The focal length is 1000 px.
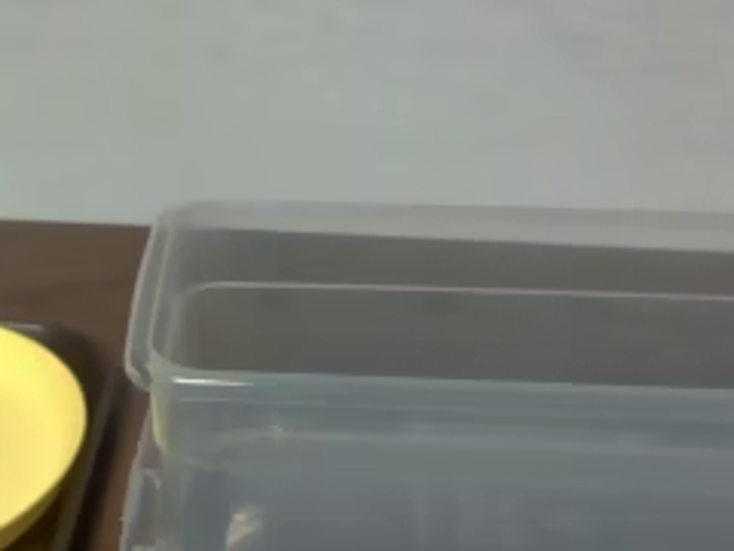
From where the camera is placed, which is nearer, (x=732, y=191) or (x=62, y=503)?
(x=62, y=503)

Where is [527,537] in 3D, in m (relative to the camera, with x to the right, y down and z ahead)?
(0.048, 0.082, 0.318)

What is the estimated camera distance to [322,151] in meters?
0.604

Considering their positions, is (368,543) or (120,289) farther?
(120,289)

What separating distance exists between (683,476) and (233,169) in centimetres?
36.4

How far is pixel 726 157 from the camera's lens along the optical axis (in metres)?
0.623

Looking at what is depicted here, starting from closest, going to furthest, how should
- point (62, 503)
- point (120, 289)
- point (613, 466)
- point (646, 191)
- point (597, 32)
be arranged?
point (613, 466)
point (62, 503)
point (120, 289)
point (597, 32)
point (646, 191)

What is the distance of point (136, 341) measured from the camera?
0.927 ft

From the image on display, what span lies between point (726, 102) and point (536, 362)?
0.860 feet

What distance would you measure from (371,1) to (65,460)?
324mm

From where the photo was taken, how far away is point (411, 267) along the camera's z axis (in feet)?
1.304

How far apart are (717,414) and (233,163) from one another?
376mm

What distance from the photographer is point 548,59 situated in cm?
59.1

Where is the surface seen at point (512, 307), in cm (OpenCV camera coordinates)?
(5.5, 1.3, 40.9)

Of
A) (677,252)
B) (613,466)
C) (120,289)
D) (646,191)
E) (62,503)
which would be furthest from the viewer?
(646,191)

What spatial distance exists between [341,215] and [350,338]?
50 millimetres

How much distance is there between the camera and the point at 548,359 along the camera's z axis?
42.1 centimetres

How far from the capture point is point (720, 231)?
414 mm

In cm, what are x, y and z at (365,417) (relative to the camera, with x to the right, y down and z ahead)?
(-0.1, 4.0, 28.1)

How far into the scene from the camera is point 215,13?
0.566 meters

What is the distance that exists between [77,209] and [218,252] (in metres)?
0.261

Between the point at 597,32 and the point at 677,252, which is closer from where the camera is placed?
the point at 677,252

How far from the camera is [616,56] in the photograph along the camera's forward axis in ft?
1.946
